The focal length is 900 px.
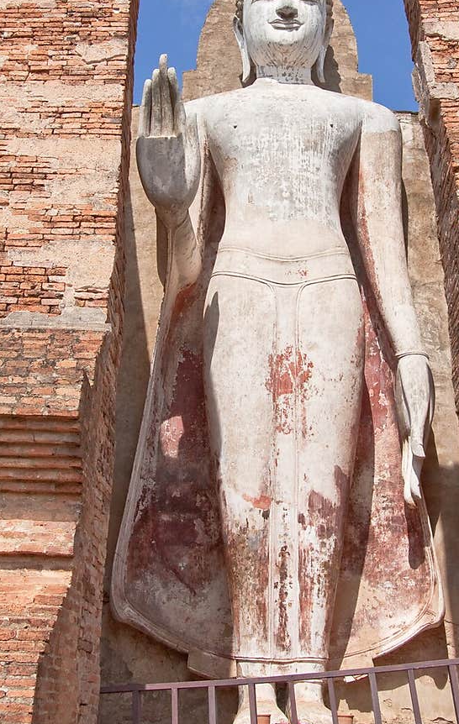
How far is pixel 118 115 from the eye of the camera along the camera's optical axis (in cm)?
616

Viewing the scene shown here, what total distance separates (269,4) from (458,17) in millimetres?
1472

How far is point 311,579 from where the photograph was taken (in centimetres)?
537

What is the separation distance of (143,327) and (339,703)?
3004mm

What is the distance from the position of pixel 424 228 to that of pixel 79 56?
2.99 m

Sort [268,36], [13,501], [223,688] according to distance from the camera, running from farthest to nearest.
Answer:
[268,36], [223,688], [13,501]

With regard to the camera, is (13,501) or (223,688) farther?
(223,688)

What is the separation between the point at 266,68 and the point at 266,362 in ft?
8.44

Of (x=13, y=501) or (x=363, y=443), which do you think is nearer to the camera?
(x=13, y=501)

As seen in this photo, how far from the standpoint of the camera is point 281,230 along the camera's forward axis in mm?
6015

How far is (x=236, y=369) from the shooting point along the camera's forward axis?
226 inches

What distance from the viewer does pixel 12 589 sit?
14.9 ft

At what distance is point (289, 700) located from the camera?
499 centimetres

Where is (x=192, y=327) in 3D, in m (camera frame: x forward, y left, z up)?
(6.36, 0.26, 0.25)

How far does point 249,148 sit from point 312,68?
1.30 metres

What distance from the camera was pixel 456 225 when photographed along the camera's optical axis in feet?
20.0

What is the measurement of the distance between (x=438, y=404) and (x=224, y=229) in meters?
2.03

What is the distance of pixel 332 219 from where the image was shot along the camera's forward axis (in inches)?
243

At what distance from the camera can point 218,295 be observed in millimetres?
5923

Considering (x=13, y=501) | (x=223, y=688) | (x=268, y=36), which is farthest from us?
(x=268, y=36)

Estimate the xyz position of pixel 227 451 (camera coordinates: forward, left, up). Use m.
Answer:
(5.65, 0.01, -0.55)

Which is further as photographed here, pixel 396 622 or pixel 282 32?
pixel 282 32

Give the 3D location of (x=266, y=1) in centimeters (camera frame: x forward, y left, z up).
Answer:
(694, -29, 285)
